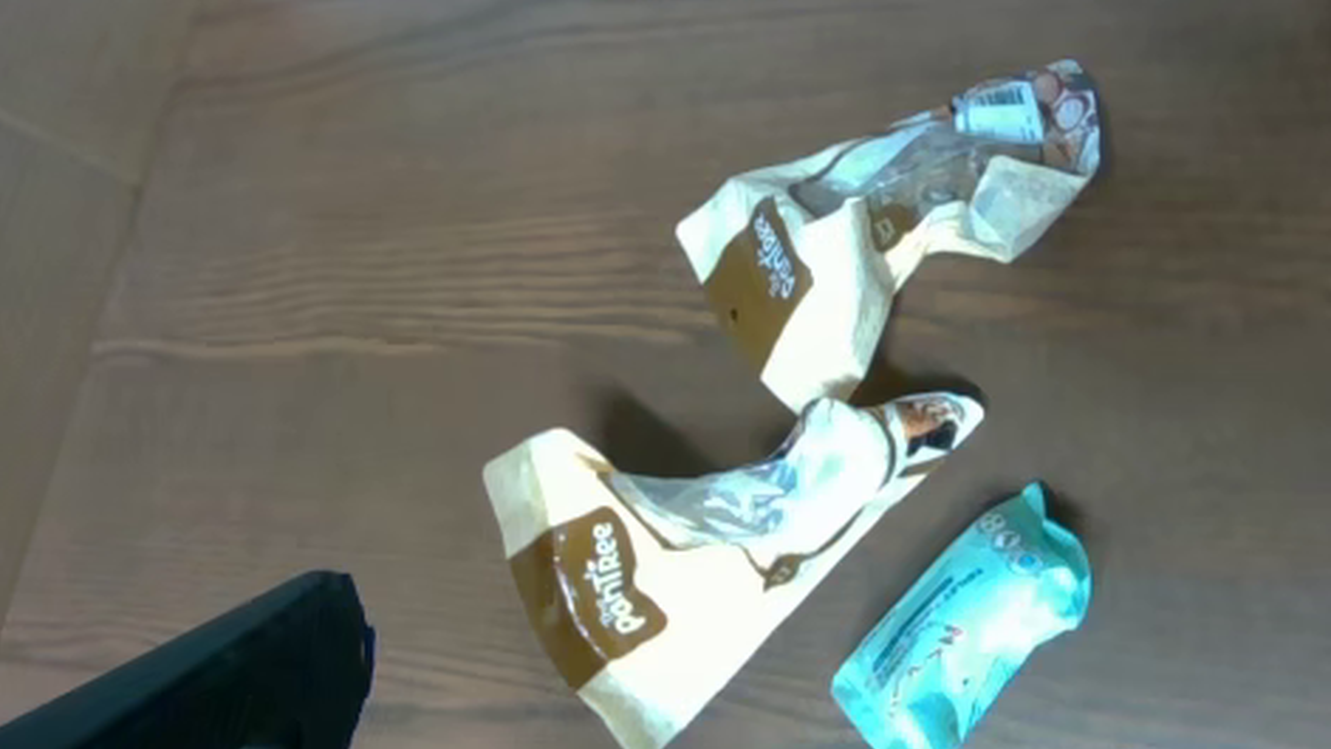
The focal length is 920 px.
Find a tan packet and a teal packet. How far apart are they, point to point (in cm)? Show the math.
Tan packet: at (809, 236), depth ≈ 41.9 cm
Teal packet: at (998, 597), depth ≈ 35.2 cm
Offset in the image plane ≈ 16.1 cm
Depth offset = 41.9 − 35.2 = 6.7 cm
Straight-line distance = √(offset in the image plane² + depth offset²) = √(16.1² + 6.7²) = 17.4 cm
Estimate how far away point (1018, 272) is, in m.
0.444
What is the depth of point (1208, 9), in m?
0.460
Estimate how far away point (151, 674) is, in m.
0.071
